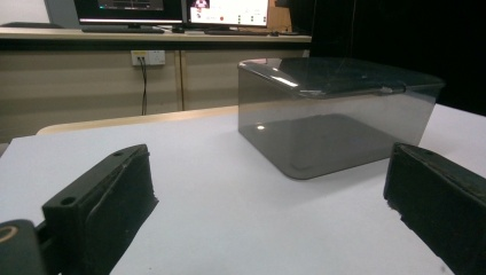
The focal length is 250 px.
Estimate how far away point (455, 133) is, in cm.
42.0
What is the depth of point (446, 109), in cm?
53.2
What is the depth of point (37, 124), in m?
1.228
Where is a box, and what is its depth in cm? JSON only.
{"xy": [335, 112], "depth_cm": 25.1}
